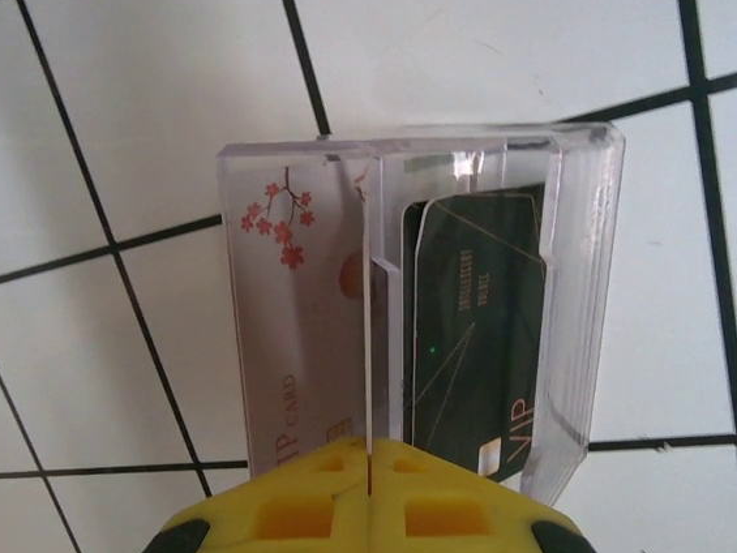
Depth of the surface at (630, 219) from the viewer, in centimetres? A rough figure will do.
Maybe 14 centimetres.

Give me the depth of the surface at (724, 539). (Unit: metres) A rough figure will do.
Estimated at 0.16 metres.

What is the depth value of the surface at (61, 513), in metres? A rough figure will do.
Estimated at 0.26 metres.

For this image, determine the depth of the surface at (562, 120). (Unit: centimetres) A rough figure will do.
Maybe 14 centimetres.

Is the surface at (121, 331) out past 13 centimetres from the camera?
Yes

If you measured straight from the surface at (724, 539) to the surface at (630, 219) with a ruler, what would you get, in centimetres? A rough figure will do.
About 11 centimetres apart.

